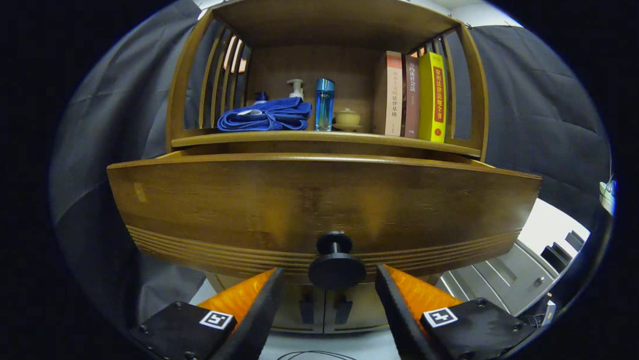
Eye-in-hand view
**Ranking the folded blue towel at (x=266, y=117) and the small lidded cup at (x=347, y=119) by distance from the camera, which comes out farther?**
The small lidded cup

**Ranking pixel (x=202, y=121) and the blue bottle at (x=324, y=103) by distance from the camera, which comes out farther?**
The blue bottle at (x=324, y=103)

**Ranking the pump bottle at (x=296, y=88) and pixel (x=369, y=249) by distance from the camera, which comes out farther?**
The pump bottle at (x=296, y=88)

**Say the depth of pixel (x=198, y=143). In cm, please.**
Approx. 27.1 centimetres

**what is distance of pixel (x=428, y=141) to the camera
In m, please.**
Approx. 0.266 metres

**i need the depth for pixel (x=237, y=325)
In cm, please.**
Approx. 6.0 centimetres

